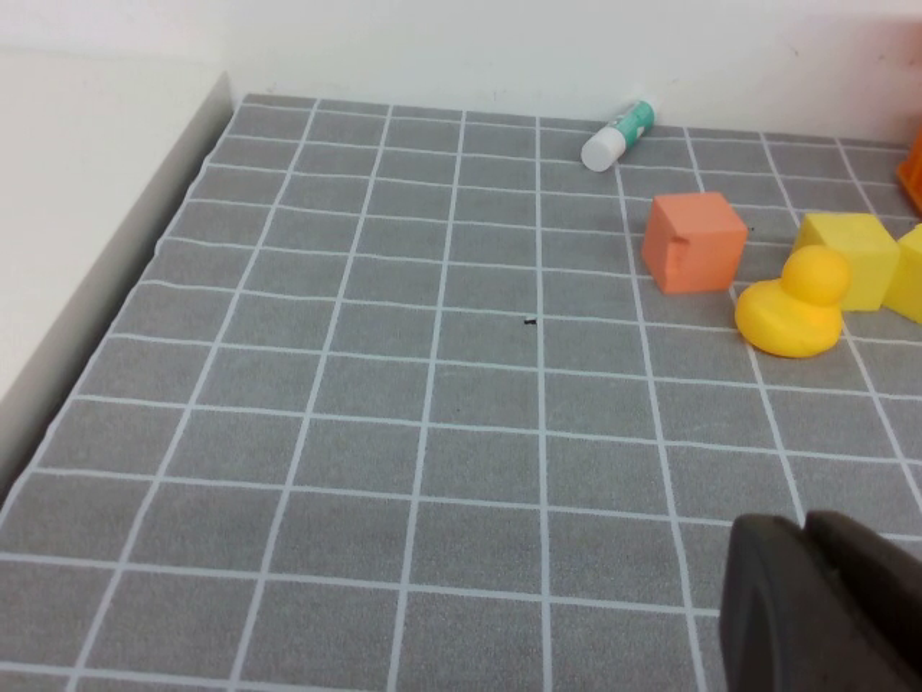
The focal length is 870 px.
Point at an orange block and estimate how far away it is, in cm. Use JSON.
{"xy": [696, 234], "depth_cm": 42.3}
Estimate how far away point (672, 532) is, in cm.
33.0
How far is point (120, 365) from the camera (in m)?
0.39
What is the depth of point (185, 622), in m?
0.29
